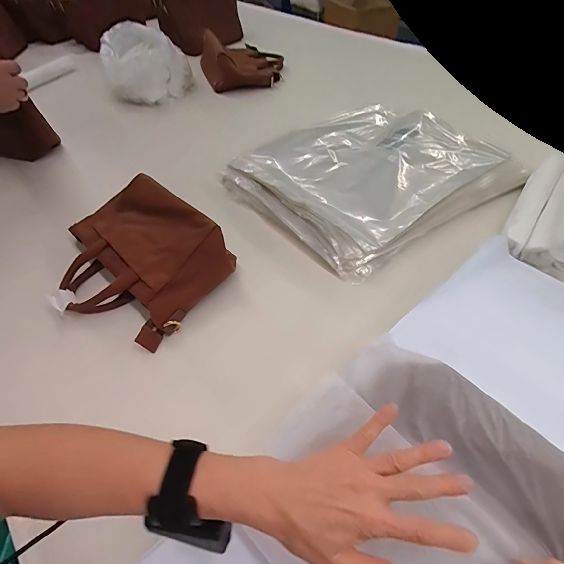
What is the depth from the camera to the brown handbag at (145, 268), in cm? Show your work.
Opposite edges: (180, 198), (70, 312)
Actual size across the line of sight: about 25.9 cm
Size in pixels = sqrt((180 - 70)^2 + (312 - 198)^2) = 158 px
Focal length: about 370 px
Distance from the camera = focal length * actual size / size in pixels = 370 * 25.9 / 158 = 60.7 cm
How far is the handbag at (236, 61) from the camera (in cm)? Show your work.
Opposite edges: (201, 53), (278, 80)
Actual size across the line of sight: about 24.9 cm
Size in pixels = sqrt((278 - 201)^2 + (80 - 53)^2) = 82 px
Distance from the camera = focal length * actual size / size in pixels = 370 * 24.9 / 82 = 112.4 cm
